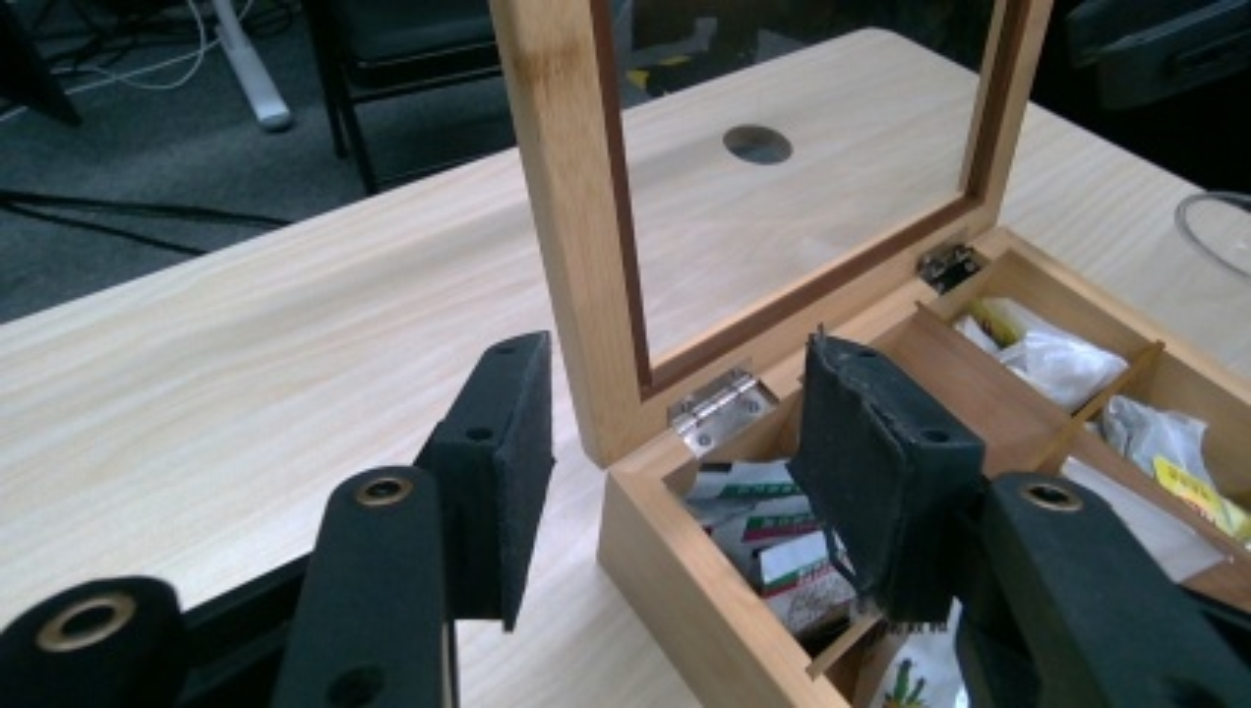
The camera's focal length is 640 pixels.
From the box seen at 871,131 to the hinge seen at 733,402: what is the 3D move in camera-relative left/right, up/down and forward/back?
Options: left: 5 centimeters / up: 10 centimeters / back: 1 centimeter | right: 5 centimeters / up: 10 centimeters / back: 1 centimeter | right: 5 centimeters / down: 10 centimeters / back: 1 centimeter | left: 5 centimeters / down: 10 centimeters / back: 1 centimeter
left: 5 centimeters / down: 10 centimeters / back: 1 centimeter
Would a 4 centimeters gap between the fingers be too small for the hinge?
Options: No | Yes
No
